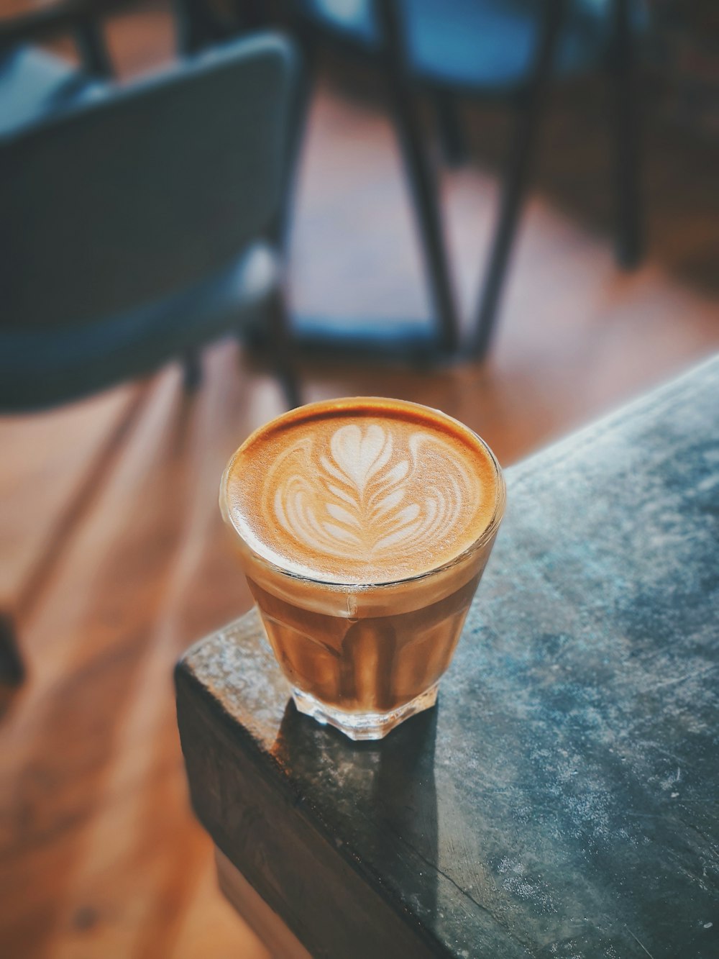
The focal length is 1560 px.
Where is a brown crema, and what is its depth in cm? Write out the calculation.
Position in the image: (362, 491)
Edge pixels: (221, 497), (502, 487)
Apparent size = √((502 − 221)² + (497 − 487)²) = 281 px
Physical size ≈ 8.8 cm
Distance = focal length × physical size / apparent size = 1560 × 8.8 / 281 = 48.9 cm
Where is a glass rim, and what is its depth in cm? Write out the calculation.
Position in the image: (387, 583)
Edge pixels: (234, 532), (505, 508)
Apparent size = √((505 − 234)² + (532 − 508)²) = 272 px
Physical size ≈ 8.1 cm
Distance = focal length × physical size / apparent size = 1560 × 8.1 / 272 = 46.5 cm
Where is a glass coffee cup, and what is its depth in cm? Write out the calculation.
Position in the image: (364, 550)
Edge pixels: (364, 397), (364, 737)
Apparent size = 737 − 397 = 340 px
Physical size ≈ 10.5 cm
Distance = focal length × physical size / apparent size = 1560 × 10.5 / 340 = 48.2 cm
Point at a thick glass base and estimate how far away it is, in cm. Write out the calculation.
Position in the image: (364, 719)
Edge pixels: (300, 711), (431, 708)
Apparent size = √((431 − 300)² + (711 − 708)²) = 131 px
Physical size ≈ 4.2 cm
Distance = focal length × physical size / apparent size = 1560 × 4.2 / 131 = 50.0 cm
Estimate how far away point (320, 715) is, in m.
0.508
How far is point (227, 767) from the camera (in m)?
0.514
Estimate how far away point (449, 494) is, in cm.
48.8
